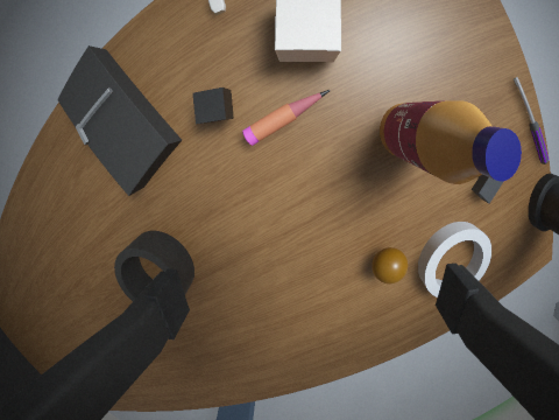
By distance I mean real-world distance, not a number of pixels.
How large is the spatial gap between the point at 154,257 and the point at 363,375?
1.975 metres

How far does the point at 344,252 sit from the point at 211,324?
0.226 m

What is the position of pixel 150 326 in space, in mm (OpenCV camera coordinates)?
(-41, 36, 70)

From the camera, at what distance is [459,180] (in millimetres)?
145

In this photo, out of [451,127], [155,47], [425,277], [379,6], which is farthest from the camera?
[425,277]

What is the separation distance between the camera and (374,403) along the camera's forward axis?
71.42 inches

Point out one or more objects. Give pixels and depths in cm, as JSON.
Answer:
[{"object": "bottle", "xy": [450, 140], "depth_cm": 13.0}, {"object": "box", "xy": [308, 30], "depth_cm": 17.5}, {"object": "marker", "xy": [280, 118], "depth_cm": 23.4}, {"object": "block", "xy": [213, 105], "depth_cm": 22.3}, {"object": "ball", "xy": [389, 265], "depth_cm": 25.9}, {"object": "hex key", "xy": [90, 114], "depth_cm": 22.0}]

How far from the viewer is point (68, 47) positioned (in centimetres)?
95.9

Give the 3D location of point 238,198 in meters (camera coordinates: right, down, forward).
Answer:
(-0.046, -0.012, 0.285)

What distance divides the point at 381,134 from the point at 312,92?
0.081m

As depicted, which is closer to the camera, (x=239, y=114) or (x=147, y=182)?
(x=239, y=114)

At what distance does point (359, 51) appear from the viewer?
220mm

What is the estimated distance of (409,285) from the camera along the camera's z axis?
31.1cm

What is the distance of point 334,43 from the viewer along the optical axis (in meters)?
0.178

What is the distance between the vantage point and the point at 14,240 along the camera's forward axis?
1.173 ft

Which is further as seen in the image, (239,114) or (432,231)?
(432,231)

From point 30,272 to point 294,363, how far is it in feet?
1.921

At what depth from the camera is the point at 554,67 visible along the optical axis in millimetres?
742
